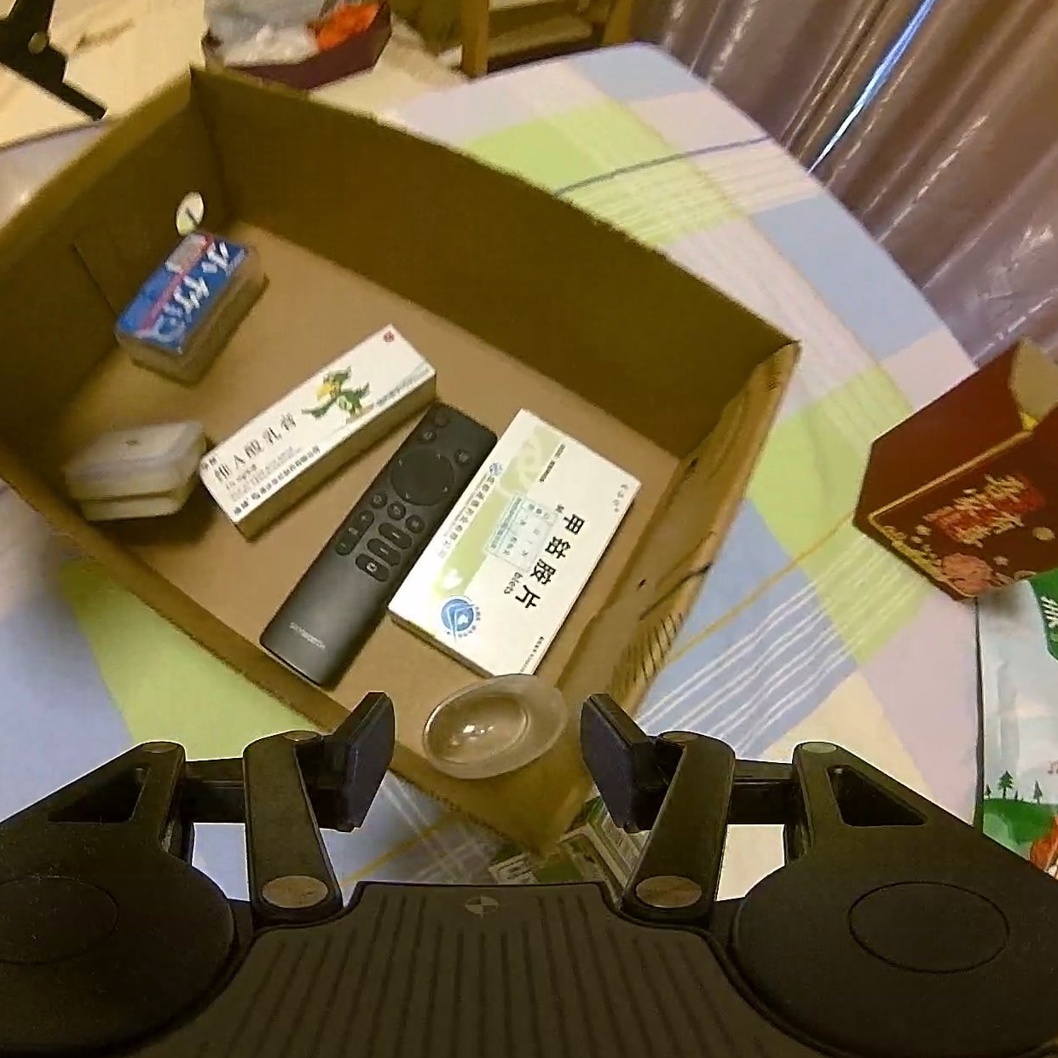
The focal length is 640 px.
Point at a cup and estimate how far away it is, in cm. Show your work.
Position in the image: (494, 725)
Endpoints: (428, 760), (562, 693)
Span in the image = sqrt((562 - 428)^2 + (760 - 693)^2) = 150 px
Actual span ≈ 5.6 cm
Distance = focal length * actual span / span in the image = 640 * 5.6 / 150 = 23.9 cm
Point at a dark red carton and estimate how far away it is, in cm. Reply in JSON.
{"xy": [995, 495], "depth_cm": 24.7}
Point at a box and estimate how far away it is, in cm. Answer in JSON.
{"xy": [500, 248], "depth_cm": 27.2}
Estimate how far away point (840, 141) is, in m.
1.001
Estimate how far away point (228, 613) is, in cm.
29.9
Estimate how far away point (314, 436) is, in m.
0.301
